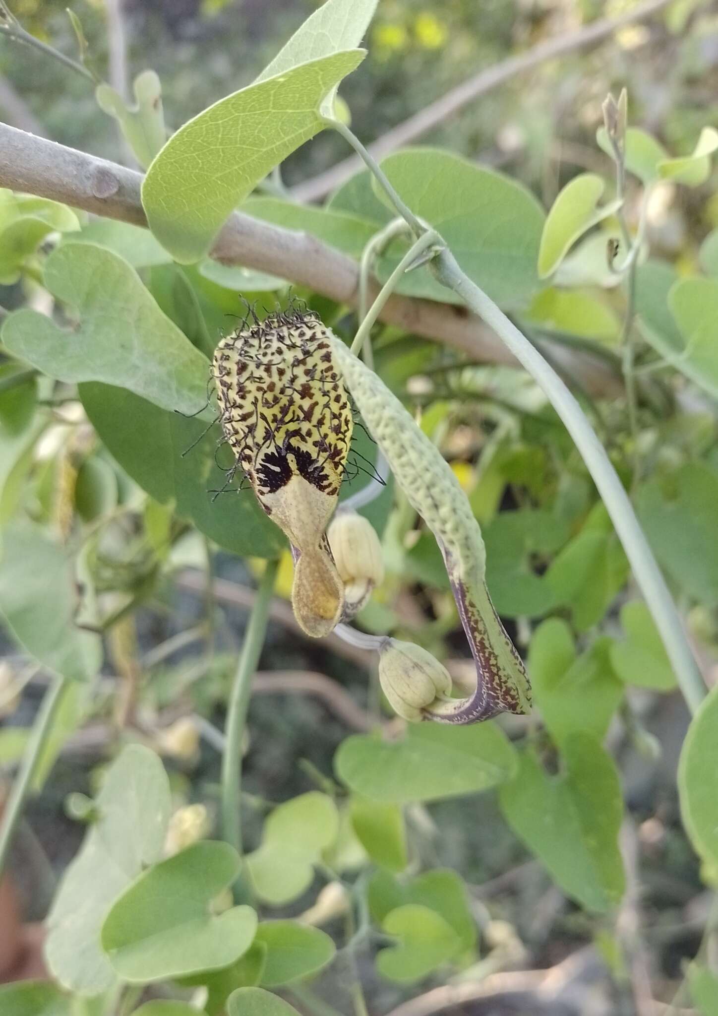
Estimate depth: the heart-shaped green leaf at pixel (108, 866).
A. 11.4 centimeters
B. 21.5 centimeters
B

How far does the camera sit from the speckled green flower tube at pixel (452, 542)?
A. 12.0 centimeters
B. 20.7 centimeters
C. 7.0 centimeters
A

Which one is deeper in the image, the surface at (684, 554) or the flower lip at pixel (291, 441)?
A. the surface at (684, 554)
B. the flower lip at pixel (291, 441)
A

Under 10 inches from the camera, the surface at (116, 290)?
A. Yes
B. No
A

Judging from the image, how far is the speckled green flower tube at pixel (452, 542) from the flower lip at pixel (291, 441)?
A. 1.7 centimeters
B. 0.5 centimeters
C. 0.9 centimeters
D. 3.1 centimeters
D

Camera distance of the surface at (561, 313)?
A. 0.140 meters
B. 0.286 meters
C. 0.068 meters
B

